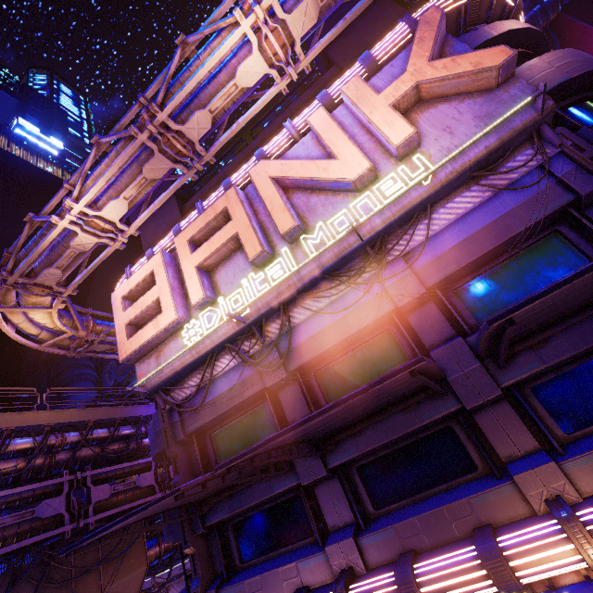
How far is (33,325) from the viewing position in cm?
1683

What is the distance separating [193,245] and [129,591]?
21.9 m

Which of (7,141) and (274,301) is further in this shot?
(7,141)

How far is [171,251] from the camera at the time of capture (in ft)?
45.2

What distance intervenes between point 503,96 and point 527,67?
236 cm

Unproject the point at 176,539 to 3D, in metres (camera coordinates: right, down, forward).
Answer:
(-4.04, 8.19, 9.98)

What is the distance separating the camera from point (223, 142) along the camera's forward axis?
1190 centimetres

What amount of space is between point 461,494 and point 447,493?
1.31 ft

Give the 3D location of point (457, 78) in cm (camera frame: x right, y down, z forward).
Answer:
(424, -575, 781)

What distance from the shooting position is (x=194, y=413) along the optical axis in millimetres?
11305

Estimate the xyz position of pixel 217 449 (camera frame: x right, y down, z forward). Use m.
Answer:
(-3.00, 5.81, 11.23)

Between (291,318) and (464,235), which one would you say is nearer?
(464,235)

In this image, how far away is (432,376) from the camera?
251 inches

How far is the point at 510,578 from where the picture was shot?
18.0 feet

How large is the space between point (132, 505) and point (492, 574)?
18.6 m

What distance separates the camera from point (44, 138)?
237 feet

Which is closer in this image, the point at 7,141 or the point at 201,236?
the point at 201,236

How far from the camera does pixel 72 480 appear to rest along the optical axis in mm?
15695

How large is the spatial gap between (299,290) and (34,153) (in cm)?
8104

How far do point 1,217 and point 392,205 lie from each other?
71356 mm

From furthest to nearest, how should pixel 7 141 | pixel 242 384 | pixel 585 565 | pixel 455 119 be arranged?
pixel 7 141, pixel 242 384, pixel 455 119, pixel 585 565

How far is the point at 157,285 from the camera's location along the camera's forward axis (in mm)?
11609

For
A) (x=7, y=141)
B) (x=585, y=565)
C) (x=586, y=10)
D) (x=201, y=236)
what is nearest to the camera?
(x=585, y=565)
